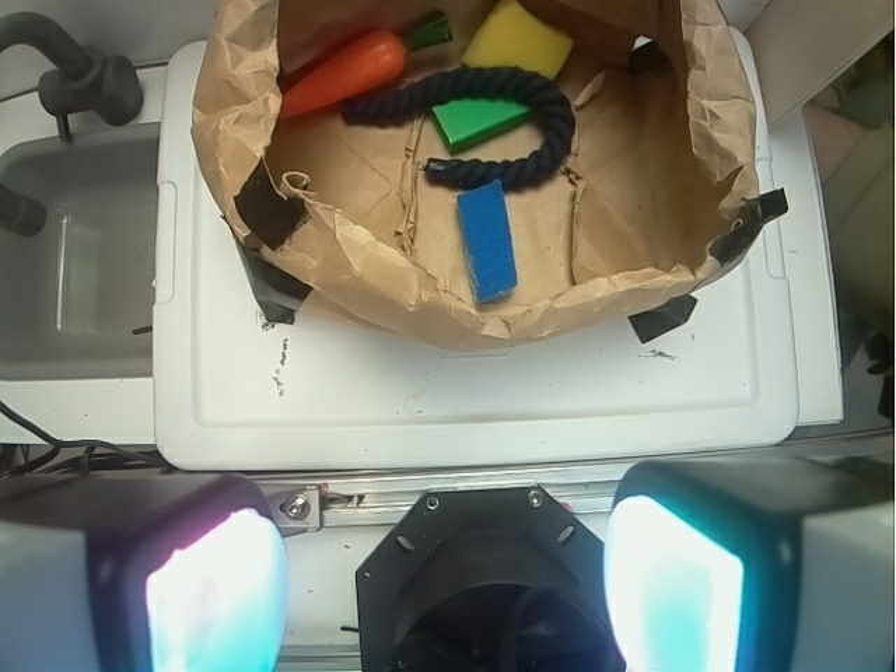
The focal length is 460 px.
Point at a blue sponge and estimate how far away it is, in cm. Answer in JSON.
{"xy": [486, 238], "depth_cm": 27.8}
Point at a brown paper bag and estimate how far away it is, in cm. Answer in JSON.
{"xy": [336, 273], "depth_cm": 18.0}
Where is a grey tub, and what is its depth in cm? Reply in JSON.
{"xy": [70, 251], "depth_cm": 33.2}
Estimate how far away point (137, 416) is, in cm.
30.6
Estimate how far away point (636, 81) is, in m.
0.294
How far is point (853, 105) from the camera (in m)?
0.401
